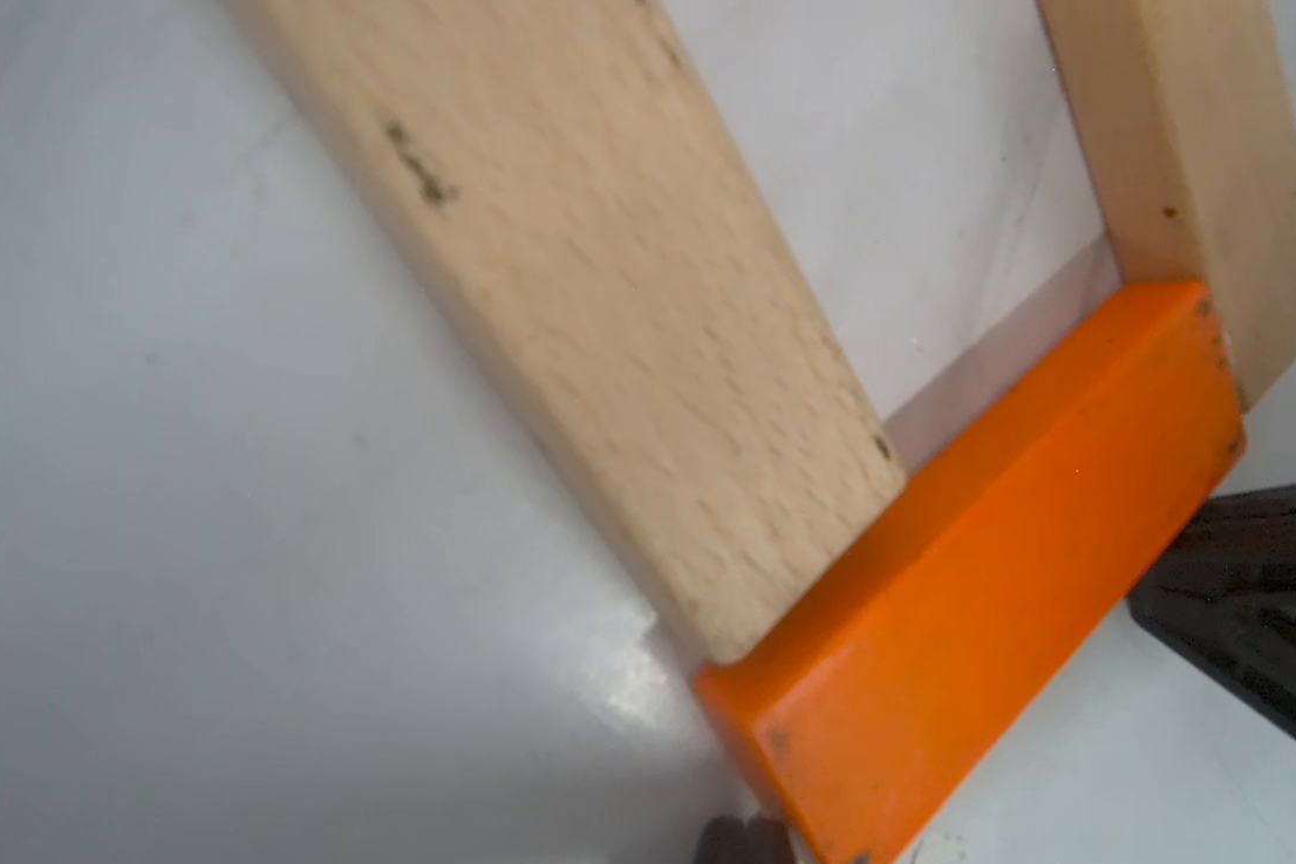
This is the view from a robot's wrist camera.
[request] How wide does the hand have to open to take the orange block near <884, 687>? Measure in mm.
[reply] 31 millimetres
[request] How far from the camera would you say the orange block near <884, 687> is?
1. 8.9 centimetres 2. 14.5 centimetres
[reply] 1
